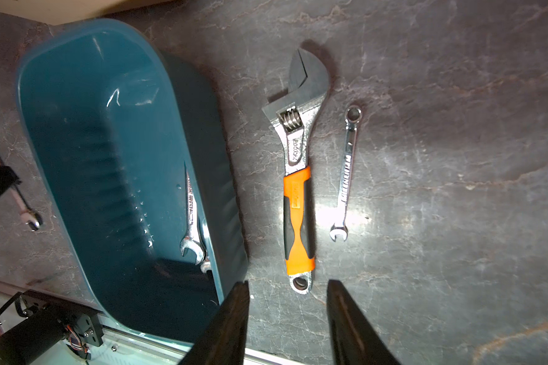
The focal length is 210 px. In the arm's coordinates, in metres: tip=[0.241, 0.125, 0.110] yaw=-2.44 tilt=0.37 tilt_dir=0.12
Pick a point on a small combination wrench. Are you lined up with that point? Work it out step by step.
Small combination wrench: at (347, 173)
Spot straight below the gripper: (322, 206)
Gap right in the picture ≈ 0.020 m
Gap up in the picture ≈ 0.030 m
Picture right, in the arm's axes = (cos(yaw), sin(yaw)) = (cos(-2.44), sin(-2.44)) = (-0.764, -0.645)
Picture up, in the arm's axes = (-sin(yaw), cos(yaw)) = (0.645, -0.764)
Move = gap right × picture right + gap up × picture up = 0.020 × (-0.764, -0.645) + 0.030 × (0.645, -0.764) = (0.004, -0.036) m
Goal = tip + move = (0.241, 0.125) + (0.004, -0.036) = (0.245, 0.089) m
Length of the move = √(0.004² + (-0.036)²) = 0.036 m
Lined up (within 0.02 m)? 0.036 ≥ 0.02, so no
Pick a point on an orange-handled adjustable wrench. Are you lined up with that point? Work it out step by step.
Orange-handled adjustable wrench: at (297, 202)
Spot straight below the gripper: (322, 206)
Gap right in the picture ≈ -0.019 m
Gap up in the picture ≈ 0.007 m
Picture right, in the arm's axes = (cos(yaw), sin(yaw)) = (cos(-2.44), sin(-2.44)) = (-0.764, -0.645)
Picture up, in the arm's axes = (-sin(yaw), cos(yaw)) = (0.645, -0.764)
Move = gap right × picture right + gap up × picture up = -0.019 × (-0.764, -0.645) + 0.007 × (0.645, -0.764) = (0.019, 0.007) m
Goal = tip + move = (0.241, 0.125) + (0.019, 0.007) = (0.260, 0.132) m
Length of the move = √(0.019² + 0.007²) = 0.02025 m
Lined up (within 0.02 m)? 0.02025 ≥ 0.02, so no
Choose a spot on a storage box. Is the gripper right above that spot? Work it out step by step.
Storage box: at (87, 128)
Spot straight below the gripper: (322, 206)
Gap right in the picture ≈ -0.233 m
Gap up in the picture ≈ 0.062 m
Picture right, in the arm's axes = (cos(yaw), sin(yaw)) = (cos(-2.44), sin(-2.44)) = (-0.764, -0.645)
Picture up, in the arm's axes = (-sin(yaw), cos(yaw)) = (0.645, -0.764)
Move = gap right × picture right + gap up × picture up = -0.233 × (-0.764, -0.645) + 0.062 × (0.645, -0.764) = (0.218, 0.103) m
Goal = tip + move = (0.241, 0.125) + (0.218, 0.103) = (0.459, 0.228) m
Length of the move = √(0.218² + 0.103²) = 0.241 m
Lined up (within 0.02 m)? 0.241 ≥ 0.02, so no
